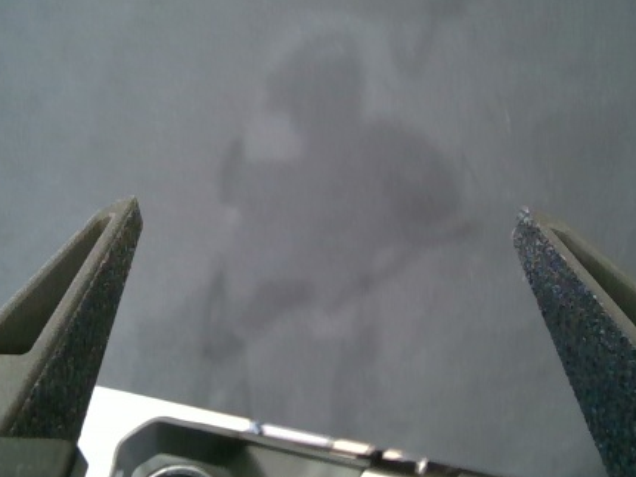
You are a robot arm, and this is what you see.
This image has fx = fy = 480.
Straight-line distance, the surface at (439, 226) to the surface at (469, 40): 118 millimetres.
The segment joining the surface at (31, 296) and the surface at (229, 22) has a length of 251 millimetres.
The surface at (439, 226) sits 331 millimetres from the camera.
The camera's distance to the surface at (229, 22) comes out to 290 millimetres.
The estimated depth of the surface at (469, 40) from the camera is 291 millimetres.
